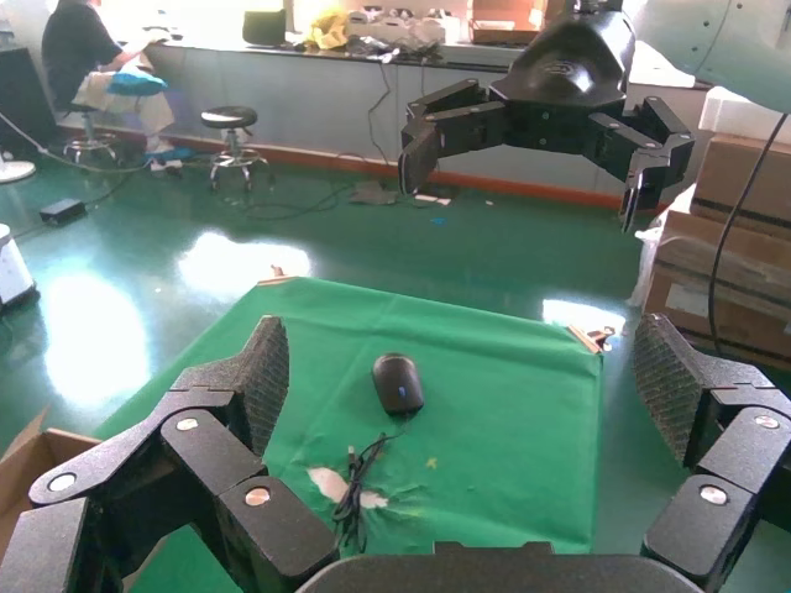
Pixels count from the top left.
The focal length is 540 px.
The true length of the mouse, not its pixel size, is 8.9 centimeters.
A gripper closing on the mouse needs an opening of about 6.0 centimeters.
